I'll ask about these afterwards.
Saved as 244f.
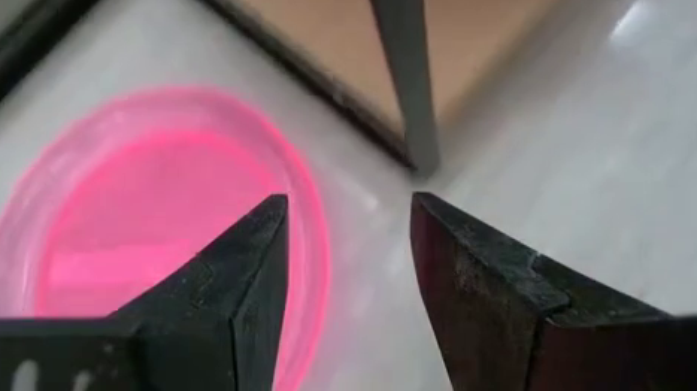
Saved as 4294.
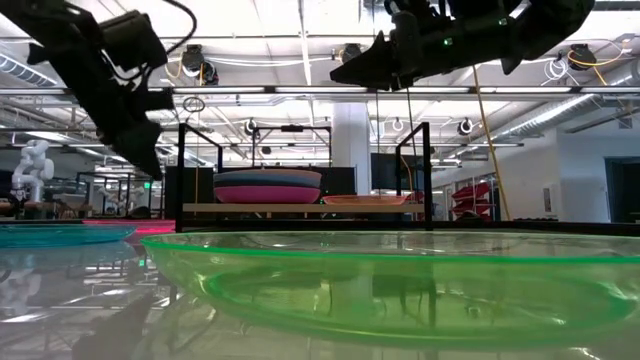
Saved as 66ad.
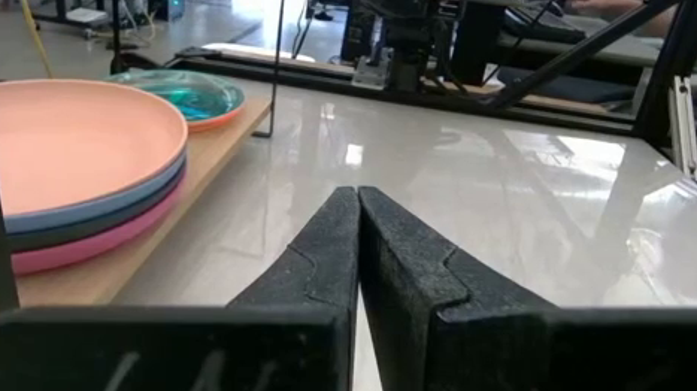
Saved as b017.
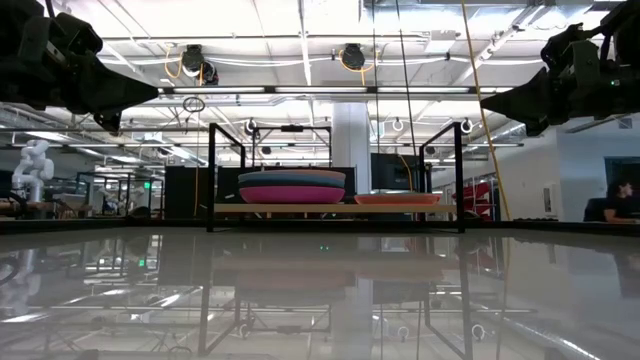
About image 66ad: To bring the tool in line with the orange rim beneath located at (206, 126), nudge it left.
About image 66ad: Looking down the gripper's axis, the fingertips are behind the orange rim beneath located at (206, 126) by 341 millimetres.
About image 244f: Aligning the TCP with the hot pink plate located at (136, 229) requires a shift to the left.
